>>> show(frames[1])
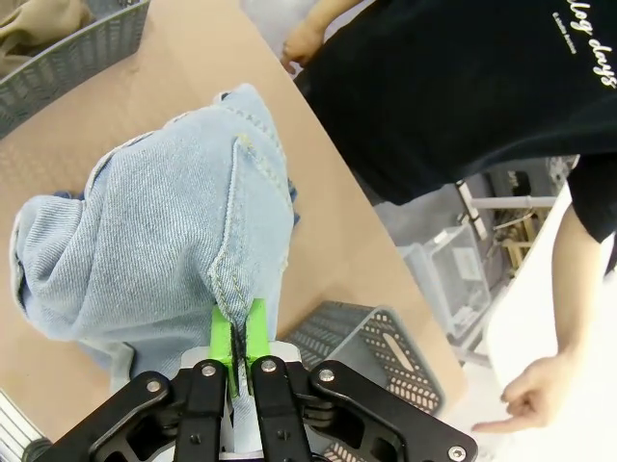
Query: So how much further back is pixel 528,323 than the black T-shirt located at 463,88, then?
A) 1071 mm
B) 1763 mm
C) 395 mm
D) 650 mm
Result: C) 395 mm
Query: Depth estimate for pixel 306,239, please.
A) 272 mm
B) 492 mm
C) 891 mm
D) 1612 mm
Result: B) 492 mm
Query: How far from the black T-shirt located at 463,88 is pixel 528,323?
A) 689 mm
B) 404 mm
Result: A) 689 mm
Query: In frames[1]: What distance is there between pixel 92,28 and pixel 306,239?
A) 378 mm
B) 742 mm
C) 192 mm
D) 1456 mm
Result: A) 378 mm
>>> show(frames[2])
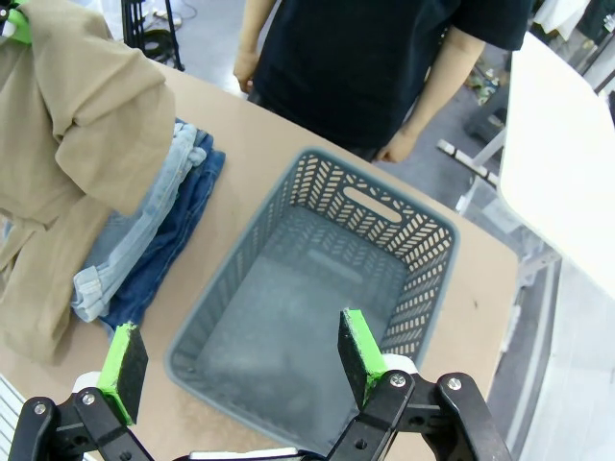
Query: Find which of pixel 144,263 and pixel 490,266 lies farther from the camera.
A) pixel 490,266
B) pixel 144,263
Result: A) pixel 490,266
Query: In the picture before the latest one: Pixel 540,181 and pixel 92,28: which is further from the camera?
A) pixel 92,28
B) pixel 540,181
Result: B) pixel 540,181
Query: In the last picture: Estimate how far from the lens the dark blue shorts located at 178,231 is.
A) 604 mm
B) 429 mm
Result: B) 429 mm
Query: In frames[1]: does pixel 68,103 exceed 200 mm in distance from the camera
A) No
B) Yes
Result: B) Yes
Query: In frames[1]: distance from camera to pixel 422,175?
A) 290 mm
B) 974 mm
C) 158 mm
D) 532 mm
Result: D) 532 mm
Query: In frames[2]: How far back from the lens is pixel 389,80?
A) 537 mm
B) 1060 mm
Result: A) 537 mm
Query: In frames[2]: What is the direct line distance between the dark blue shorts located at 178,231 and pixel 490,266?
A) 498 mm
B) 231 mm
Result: A) 498 mm
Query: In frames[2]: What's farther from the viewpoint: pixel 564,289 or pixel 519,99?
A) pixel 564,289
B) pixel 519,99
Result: A) pixel 564,289
